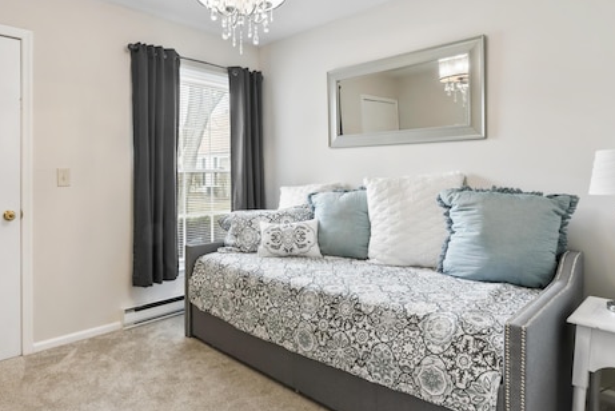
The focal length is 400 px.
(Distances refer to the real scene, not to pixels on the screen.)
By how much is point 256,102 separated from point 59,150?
1.77 meters

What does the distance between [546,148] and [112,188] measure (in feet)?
9.18

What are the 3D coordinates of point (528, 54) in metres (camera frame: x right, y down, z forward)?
(1.26, -0.87, 2.37)

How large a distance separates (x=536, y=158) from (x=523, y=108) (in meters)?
0.30

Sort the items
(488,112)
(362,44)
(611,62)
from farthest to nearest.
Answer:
(362,44), (488,112), (611,62)

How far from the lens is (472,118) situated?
8.56 feet

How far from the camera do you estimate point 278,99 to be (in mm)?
3730

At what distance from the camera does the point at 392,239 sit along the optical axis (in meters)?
2.59

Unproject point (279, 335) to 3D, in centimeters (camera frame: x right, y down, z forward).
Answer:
(-16, 68, 218)

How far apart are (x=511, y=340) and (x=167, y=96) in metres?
2.70

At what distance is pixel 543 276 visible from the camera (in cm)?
206

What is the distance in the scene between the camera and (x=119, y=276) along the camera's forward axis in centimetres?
292

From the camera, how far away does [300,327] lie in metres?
2.07

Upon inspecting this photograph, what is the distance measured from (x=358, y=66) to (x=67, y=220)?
93.9 inches

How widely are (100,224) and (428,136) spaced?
7.81 ft

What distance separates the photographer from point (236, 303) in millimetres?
2436

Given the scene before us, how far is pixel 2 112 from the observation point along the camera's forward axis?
227 cm

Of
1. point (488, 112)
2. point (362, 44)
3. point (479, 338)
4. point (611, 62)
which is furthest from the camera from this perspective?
point (362, 44)

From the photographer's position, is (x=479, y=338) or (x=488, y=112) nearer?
(x=479, y=338)

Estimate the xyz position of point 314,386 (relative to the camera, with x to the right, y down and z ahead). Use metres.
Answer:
(0.02, 0.89, 2.08)

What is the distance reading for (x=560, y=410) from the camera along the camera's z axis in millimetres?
1771

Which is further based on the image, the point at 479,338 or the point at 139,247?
the point at 139,247
